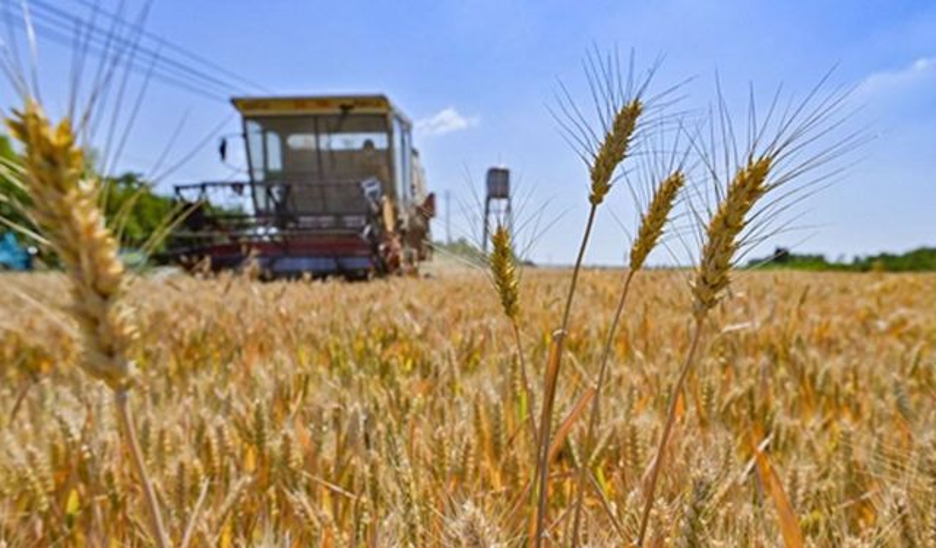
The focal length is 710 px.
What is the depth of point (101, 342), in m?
0.202
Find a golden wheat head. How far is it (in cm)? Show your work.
Pixel: (78, 240)
Endpoints: (34, 103), (125, 386)
Size in the image = √((125 - 34)² + (386 - 103)²) = 297 px
Actual size ≈ 8.5 cm
Depth = focal length · actual size / size in the image = 710 · 8.5 / 297 = 20.3 cm
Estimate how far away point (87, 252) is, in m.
0.202
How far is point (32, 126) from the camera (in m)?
0.201
